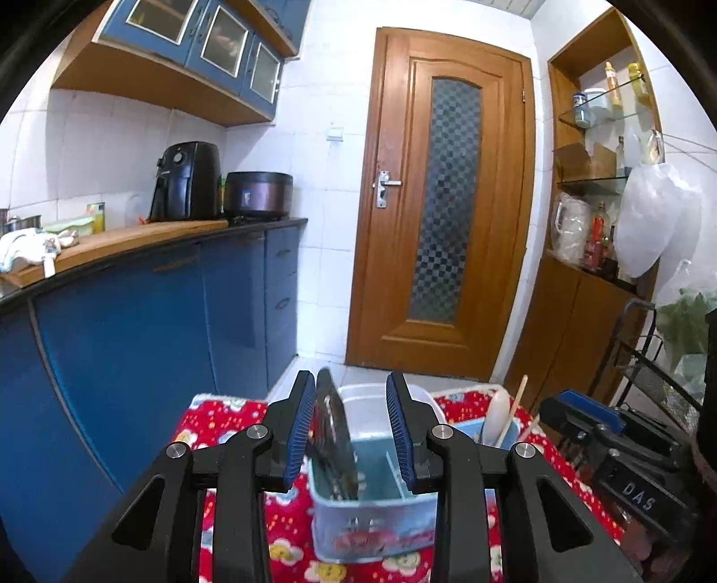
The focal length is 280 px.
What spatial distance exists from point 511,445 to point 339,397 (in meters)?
0.18

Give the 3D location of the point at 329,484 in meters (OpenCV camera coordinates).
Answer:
(-0.018, 0.134, 0.178)

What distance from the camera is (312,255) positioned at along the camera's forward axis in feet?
4.57

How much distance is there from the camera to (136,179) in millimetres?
737

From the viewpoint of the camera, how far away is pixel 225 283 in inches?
29.74

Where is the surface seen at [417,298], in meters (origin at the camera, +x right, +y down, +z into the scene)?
(0.325, -0.044, 1.375)

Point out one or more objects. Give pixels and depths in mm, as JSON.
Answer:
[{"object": "red flower-print cloth", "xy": [215, 417], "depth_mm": 357}, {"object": "dark flat slotted spatula", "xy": [334, 437], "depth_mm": 178}, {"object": "pale blue plastic utensil caddy", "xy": [374, 523], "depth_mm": 153}]

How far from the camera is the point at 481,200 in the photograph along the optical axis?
1163 millimetres

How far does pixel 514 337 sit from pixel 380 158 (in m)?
1.15

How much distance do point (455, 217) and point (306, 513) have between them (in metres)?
1.29

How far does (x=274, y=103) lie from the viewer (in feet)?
3.62

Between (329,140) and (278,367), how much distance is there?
1156 millimetres

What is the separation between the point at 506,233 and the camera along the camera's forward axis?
1195 mm

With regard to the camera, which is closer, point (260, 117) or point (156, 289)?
point (156, 289)

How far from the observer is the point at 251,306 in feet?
3.12

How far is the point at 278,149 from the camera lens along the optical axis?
122.2 centimetres

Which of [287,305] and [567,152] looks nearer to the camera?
[567,152]

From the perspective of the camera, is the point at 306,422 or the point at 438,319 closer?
the point at 306,422
